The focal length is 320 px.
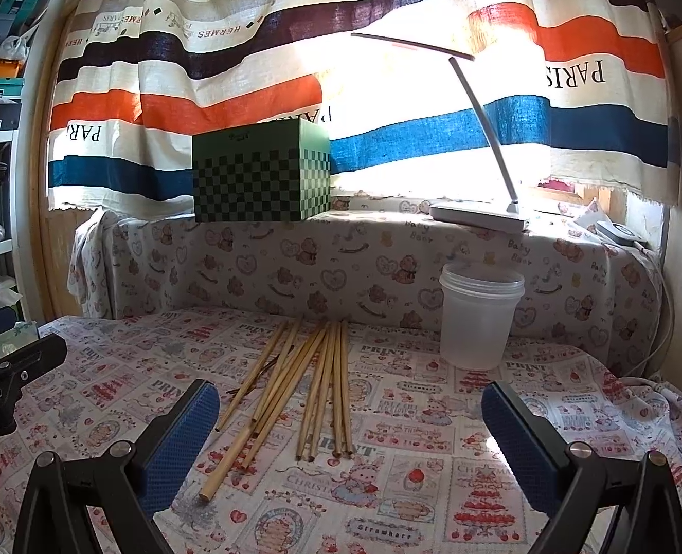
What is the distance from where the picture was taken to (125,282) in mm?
526

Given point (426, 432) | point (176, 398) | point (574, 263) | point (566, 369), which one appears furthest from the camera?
point (574, 263)

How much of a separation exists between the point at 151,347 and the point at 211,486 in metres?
0.246

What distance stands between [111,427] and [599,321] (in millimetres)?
578

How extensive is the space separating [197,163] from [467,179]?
40.6cm

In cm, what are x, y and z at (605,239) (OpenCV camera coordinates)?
(37.1, -5.8, 32.7)

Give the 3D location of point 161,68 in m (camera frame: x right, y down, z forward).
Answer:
(-0.313, -0.365, 0.391)

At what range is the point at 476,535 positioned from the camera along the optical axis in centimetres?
12.6

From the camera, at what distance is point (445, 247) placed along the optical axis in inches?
14.86

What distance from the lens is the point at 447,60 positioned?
0.362 m

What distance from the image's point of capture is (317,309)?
446mm

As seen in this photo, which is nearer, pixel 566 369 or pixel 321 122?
pixel 566 369

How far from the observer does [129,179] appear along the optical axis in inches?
18.43

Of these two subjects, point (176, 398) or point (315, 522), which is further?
point (176, 398)

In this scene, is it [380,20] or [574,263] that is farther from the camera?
[380,20]

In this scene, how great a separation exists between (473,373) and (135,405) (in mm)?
349

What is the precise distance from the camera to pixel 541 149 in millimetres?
304

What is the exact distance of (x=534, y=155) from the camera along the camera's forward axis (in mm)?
311

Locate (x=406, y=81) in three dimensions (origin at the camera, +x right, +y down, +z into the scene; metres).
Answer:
(0.100, -0.311, 0.425)

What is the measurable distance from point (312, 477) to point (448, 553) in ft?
0.339

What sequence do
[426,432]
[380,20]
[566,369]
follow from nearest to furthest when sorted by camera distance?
[426,432]
[566,369]
[380,20]

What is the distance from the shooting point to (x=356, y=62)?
456 millimetres

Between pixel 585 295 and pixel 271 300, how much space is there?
1.494 feet
